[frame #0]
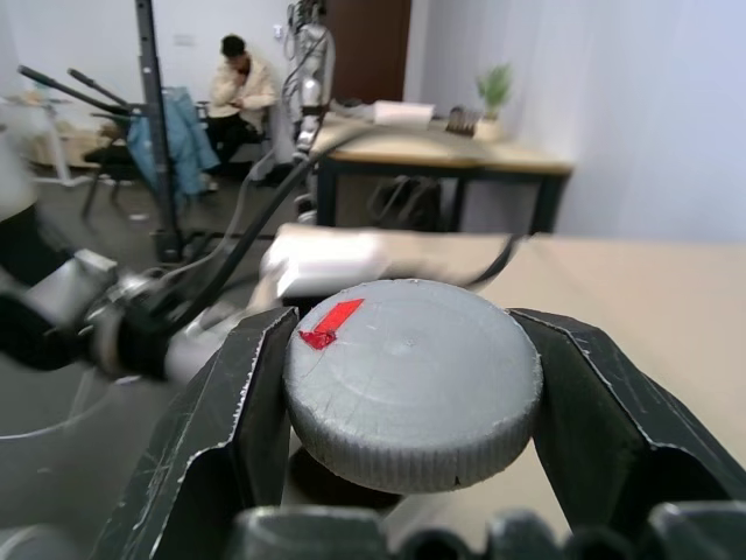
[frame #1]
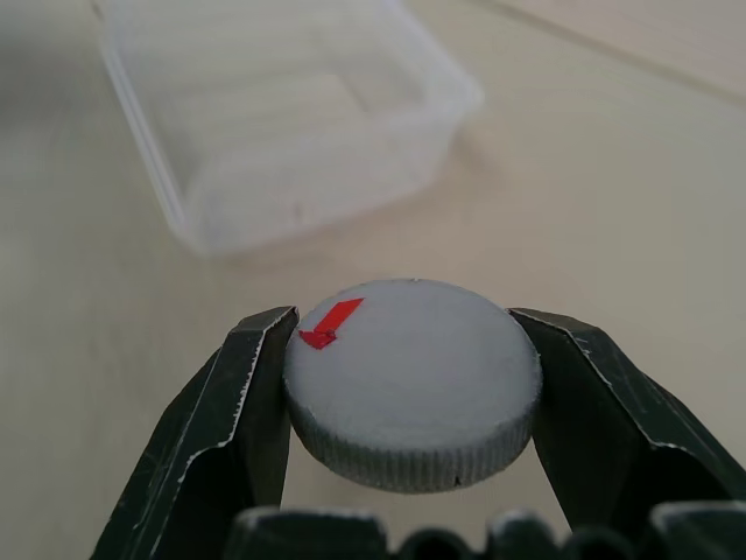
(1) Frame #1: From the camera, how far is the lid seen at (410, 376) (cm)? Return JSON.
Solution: {"value_cm": 7.8}
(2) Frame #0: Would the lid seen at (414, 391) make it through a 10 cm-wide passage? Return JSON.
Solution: {"value": true}
